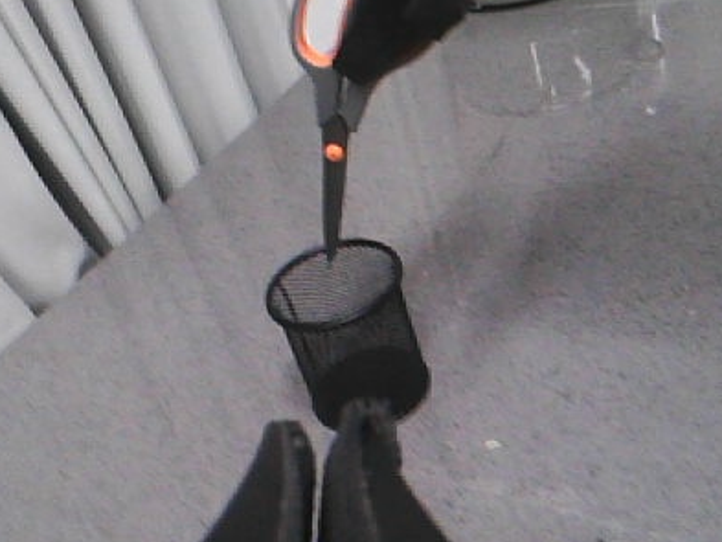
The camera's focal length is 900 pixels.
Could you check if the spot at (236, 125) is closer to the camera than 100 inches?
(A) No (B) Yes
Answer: (B) Yes
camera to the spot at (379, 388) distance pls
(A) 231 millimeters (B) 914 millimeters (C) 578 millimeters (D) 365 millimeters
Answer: (C) 578 millimeters
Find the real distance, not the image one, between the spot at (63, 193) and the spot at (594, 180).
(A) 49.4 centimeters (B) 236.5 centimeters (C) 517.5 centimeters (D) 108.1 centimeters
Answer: (A) 49.4 centimeters
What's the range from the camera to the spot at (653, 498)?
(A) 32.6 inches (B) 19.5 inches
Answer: (B) 19.5 inches
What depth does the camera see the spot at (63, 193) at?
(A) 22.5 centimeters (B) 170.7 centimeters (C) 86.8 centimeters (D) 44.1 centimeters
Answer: (C) 86.8 centimeters
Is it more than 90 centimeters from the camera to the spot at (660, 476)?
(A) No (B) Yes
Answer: (A) No
